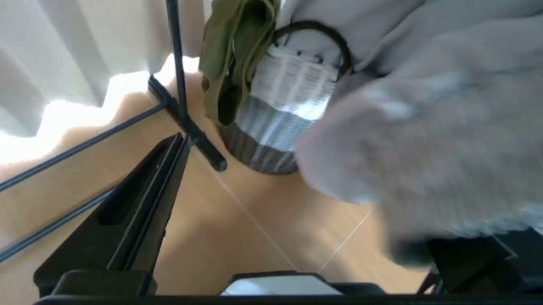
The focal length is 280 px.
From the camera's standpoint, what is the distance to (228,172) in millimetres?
828

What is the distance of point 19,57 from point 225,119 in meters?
0.492

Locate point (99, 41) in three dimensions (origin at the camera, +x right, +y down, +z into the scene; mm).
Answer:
(-439, -288, 714)

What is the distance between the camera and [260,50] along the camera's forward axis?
17.89 inches

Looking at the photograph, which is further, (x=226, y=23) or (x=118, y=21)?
(x=118, y=21)

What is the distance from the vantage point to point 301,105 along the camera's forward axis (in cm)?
55.5

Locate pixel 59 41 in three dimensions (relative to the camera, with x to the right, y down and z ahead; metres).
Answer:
(-0.472, -0.250, 0.620)

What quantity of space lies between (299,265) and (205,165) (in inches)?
15.26

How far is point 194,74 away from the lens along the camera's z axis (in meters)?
0.959

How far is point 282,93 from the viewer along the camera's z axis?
543mm

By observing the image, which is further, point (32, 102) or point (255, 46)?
point (32, 102)

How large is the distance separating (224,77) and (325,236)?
55.2 centimetres

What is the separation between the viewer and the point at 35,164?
721 mm

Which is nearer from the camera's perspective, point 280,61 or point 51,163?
point 280,61

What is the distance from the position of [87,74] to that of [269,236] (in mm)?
664

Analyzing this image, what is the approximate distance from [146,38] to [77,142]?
354 mm

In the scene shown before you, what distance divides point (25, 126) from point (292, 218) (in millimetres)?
757

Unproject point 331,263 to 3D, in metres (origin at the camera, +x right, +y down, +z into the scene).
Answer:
(0.176, 0.314, 0.775)

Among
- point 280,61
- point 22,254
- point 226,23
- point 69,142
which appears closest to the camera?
point 226,23

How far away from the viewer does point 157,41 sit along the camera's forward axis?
32.57 inches

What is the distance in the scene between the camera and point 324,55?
0.473m

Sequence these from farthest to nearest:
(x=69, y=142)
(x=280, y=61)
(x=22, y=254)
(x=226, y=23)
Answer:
(x=69, y=142)
(x=22, y=254)
(x=280, y=61)
(x=226, y=23)

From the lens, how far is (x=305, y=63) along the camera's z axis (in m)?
0.478
